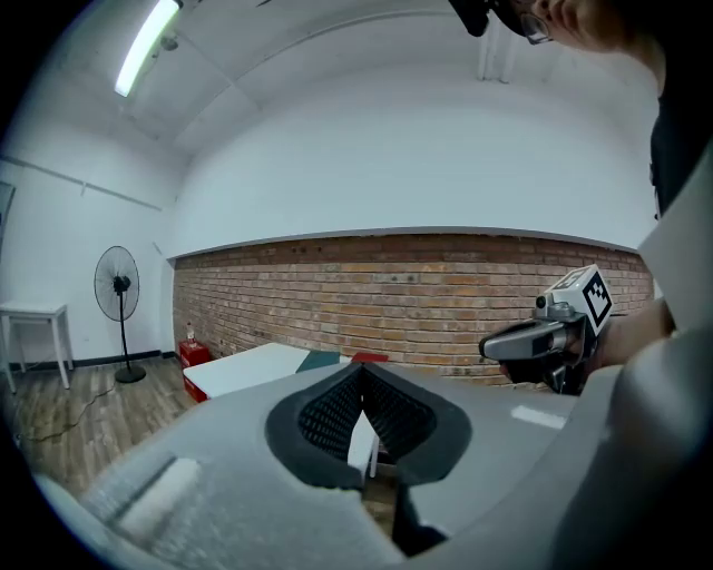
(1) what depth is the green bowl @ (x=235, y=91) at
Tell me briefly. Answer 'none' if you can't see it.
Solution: none
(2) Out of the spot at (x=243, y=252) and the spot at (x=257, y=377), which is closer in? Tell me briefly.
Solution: The spot at (x=257, y=377) is nearer the lens.
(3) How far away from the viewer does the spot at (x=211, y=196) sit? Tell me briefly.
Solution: The spot at (x=211, y=196) sits about 125.1 cm away.
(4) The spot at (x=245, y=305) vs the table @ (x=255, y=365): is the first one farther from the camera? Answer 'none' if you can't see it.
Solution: Yep.
